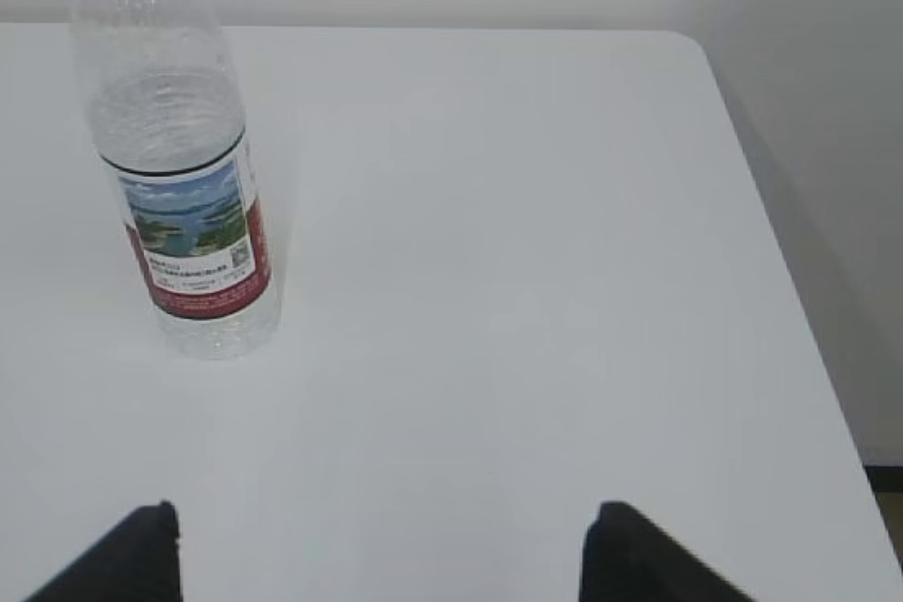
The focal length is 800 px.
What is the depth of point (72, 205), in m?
0.494
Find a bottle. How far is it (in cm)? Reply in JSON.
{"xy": [184, 197], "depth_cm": 33.3}
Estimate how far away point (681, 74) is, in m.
0.579
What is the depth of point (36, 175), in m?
0.509
